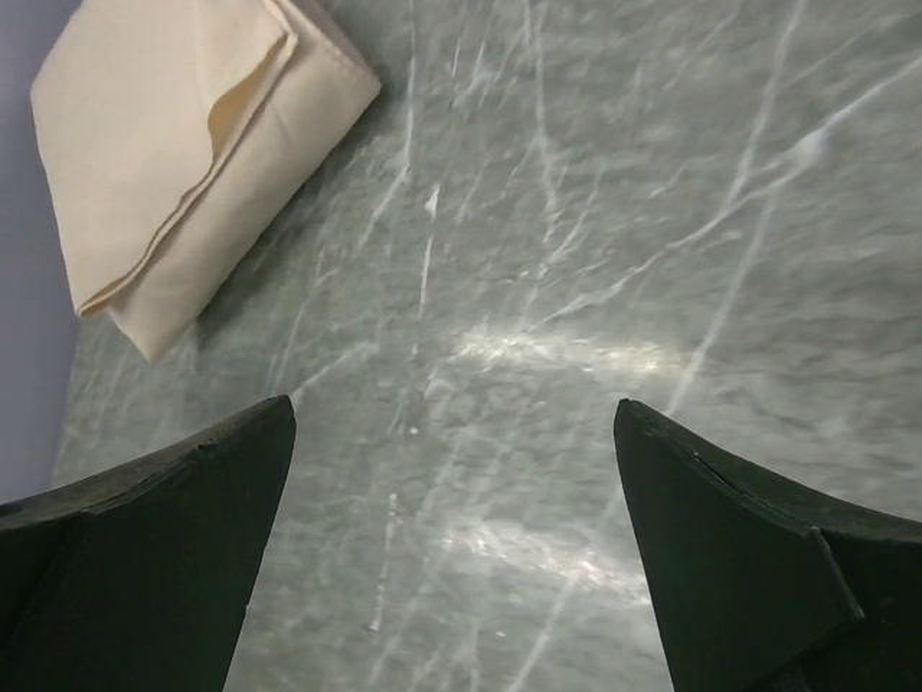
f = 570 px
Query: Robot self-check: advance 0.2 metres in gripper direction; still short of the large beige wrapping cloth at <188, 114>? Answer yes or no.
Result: yes
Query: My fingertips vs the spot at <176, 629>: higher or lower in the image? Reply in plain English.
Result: In the image, the fingertips appear higher than the spot at <176, 629>.
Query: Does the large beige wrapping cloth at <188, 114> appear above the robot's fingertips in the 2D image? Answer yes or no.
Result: Yes.
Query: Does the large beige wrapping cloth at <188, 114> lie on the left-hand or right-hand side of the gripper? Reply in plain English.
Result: That's left.
